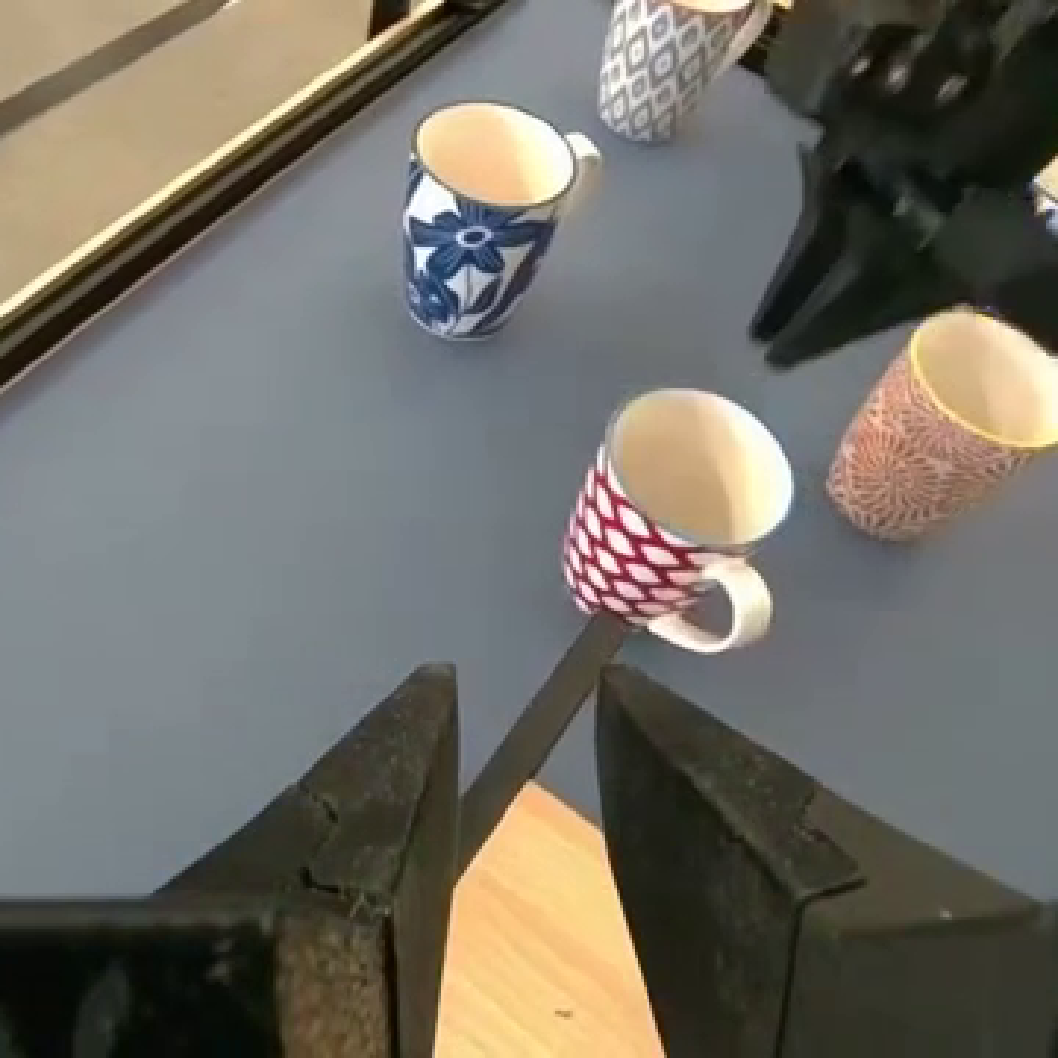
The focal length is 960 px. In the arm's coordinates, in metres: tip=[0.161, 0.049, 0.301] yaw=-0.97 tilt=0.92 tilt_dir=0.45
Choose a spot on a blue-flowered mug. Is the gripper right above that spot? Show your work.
Blue-flowered mug: at (480, 216)
Going straight down, the gripper lands at: (322, 1007)
Error right in the picture ≈ 0.048 m
Error up in the picture ≈ 0.342 m
Picture right, in the arm's axes = (cos(yaw), sin(yaw)) = (cos(-0.97), sin(-0.97)) = (0.565, -0.825)
Picture up, in the arm's axes = (-sin(yaw), cos(yaw)) = (0.825, 0.565)
Move = error right · picture right + error up · picture up = 0.048 · (0.565, -0.825) + 0.342 · (0.825, 0.565) = (0.309, 0.154) m
New position = tip + move = (0.161, 0.049) + (0.309, 0.154) = (0.470, 0.203) m
Distance to move = √(0.309² + 0.154²) = 0.345 m
Lined up (within 0.02 m)? 0.345 ≥ 0.02, so no
